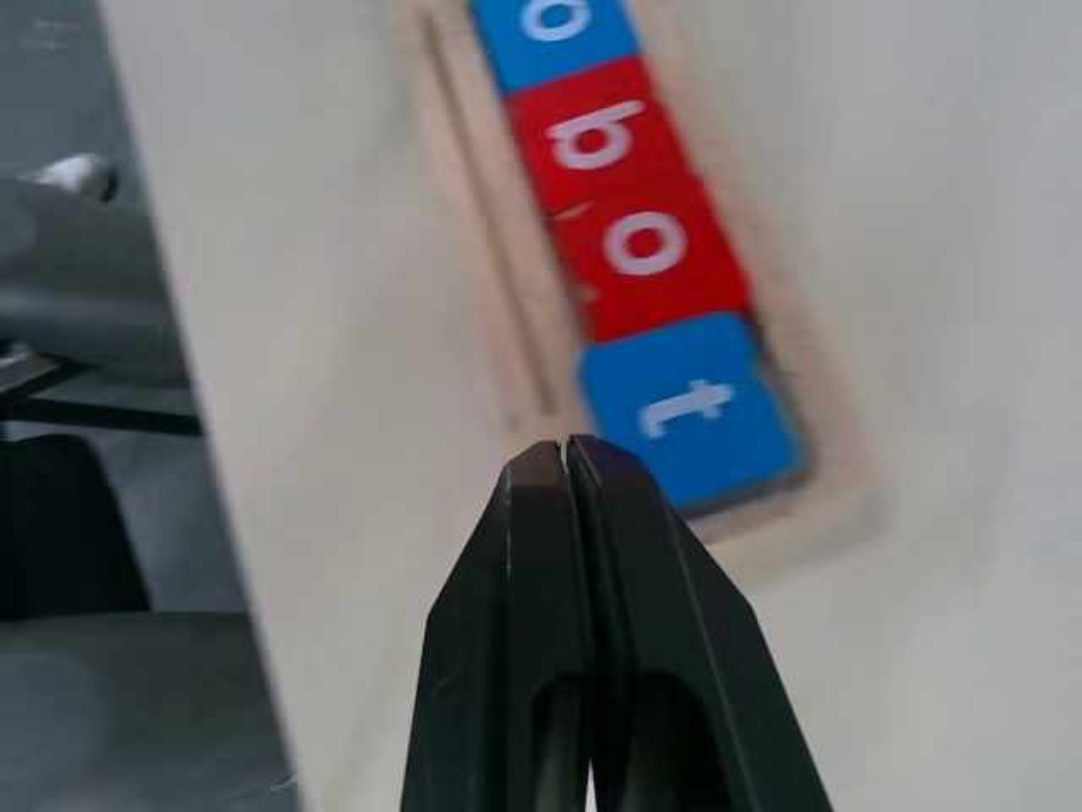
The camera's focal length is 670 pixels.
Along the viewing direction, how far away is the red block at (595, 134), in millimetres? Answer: 139 millimetres.
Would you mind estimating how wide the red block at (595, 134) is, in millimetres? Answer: 31 millimetres.
